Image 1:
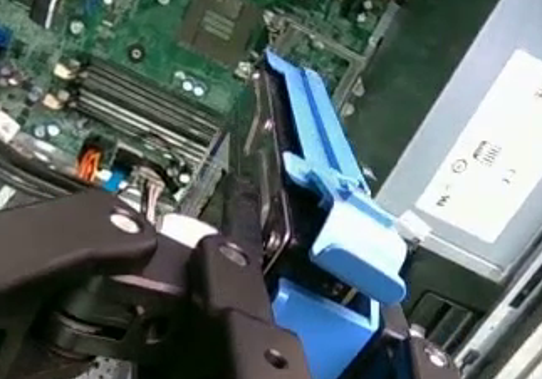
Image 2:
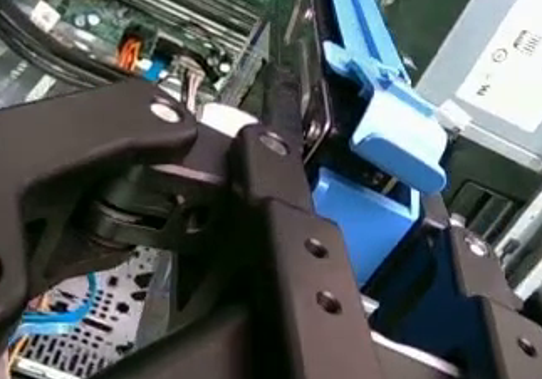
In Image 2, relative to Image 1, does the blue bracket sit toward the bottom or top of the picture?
Top
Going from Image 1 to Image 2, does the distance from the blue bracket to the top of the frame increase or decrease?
Decrease
